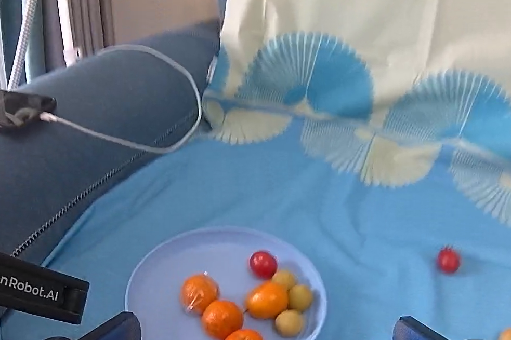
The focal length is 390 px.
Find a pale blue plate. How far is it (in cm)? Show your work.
Pixel: (162, 273)
Edge pixels: (125, 304), (328, 304)
Span in the image = 328 - 125 = 203 px
Actual span ≈ 19.7 cm
Distance from the camera = focal length · actual span / span in the image = 390 · 19.7 / 203 = 37.8 cm
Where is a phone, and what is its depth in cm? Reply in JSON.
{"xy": [1, 109], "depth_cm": 36.9}
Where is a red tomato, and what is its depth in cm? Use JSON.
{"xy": [262, 263], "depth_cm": 40.6}
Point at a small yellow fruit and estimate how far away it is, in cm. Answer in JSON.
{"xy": [509, 338], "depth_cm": 34.1}
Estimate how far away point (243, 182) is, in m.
0.565
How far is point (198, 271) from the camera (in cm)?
41.4
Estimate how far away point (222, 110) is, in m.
0.722
